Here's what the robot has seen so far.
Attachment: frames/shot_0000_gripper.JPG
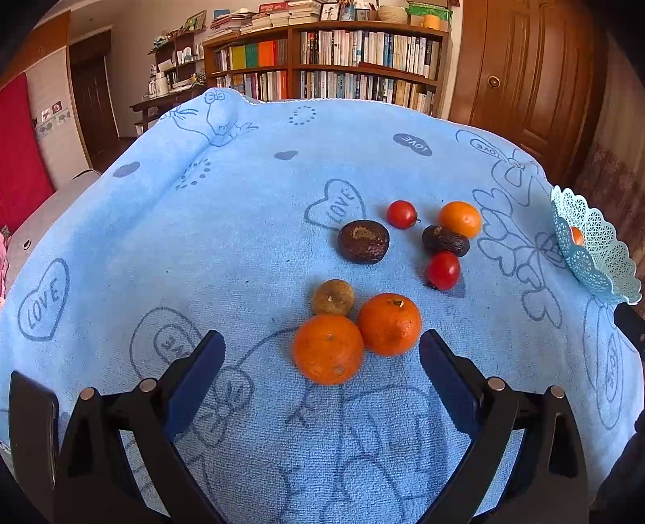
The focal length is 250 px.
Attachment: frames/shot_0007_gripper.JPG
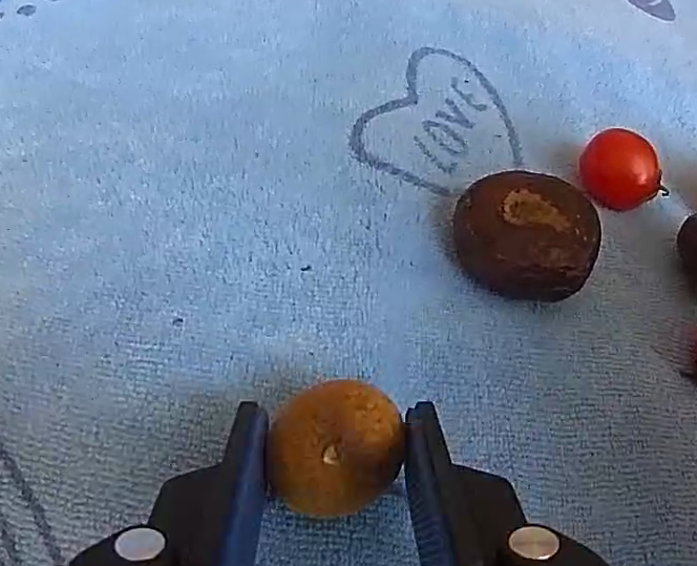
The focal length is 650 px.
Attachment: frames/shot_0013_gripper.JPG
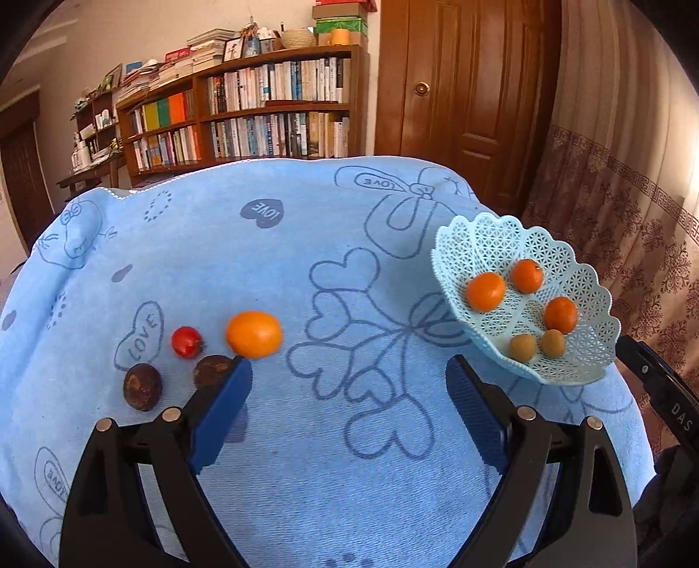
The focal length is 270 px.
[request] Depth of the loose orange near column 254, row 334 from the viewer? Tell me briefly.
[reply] 18.2 centimetres.
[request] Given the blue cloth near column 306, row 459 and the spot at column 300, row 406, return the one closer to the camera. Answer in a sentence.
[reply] Pretty sure it's the blue cloth near column 306, row 459.
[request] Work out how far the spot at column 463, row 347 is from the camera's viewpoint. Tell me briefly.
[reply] 20.9 centimetres, roughly.
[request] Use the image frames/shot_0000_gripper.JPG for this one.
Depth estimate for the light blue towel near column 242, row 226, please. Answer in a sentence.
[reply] The depth is 21.2 centimetres.
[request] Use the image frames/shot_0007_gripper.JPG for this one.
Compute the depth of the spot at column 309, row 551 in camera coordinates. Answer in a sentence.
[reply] It's about 11.7 centimetres away.
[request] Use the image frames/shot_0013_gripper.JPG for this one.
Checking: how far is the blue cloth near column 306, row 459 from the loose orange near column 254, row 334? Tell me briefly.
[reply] Around 9.4 centimetres.
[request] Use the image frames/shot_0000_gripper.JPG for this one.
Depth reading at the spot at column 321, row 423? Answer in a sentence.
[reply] That's 11.3 centimetres.
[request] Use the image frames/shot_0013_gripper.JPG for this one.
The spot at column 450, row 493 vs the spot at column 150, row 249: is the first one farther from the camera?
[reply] no
